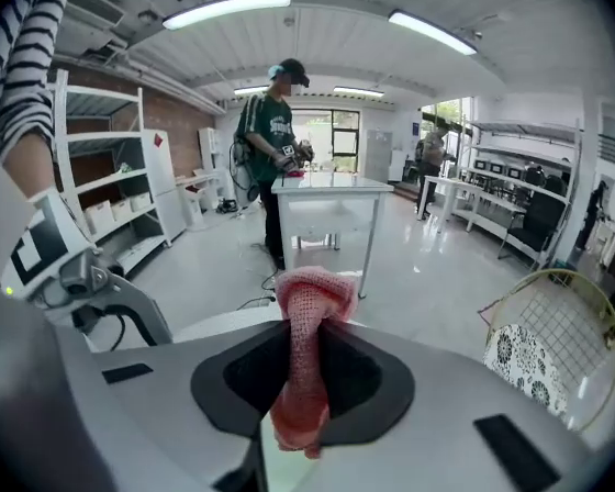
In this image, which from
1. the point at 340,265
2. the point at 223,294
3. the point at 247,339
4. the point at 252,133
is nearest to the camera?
the point at 247,339

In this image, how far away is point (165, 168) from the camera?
1.642 metres

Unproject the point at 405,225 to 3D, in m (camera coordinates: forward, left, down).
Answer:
(2.306, -1.497, -0.298)

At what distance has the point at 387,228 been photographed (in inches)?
87.10

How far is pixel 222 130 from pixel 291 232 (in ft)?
16.411

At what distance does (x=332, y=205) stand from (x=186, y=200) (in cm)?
242.6

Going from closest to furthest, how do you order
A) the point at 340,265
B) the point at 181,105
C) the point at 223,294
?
the point at 223,294, the point at 340,265, the point at 181,105

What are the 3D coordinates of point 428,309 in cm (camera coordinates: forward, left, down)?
(103.7, -89.5, 47.5)

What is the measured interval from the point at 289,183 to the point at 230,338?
0.809 metres

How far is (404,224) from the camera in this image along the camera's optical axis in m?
2.349

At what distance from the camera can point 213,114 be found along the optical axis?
3.539 meters

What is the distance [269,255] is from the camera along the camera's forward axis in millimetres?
1661

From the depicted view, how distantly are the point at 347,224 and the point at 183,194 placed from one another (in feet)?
8.614

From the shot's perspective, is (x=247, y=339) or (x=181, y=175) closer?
(x=247, y=339)

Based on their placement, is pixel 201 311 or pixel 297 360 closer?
pixel 297 360

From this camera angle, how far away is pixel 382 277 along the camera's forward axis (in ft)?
4.470

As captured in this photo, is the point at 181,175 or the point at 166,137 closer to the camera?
the point at 166,137

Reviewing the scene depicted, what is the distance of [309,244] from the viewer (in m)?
1.852

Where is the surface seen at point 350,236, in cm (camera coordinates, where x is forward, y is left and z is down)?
(200.1, -53.3, -11.2)

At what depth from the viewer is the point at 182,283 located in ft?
4.118

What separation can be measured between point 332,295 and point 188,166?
13.557ft

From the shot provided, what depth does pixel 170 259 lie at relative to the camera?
155.6 cm

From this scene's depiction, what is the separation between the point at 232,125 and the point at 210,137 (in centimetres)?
104.1
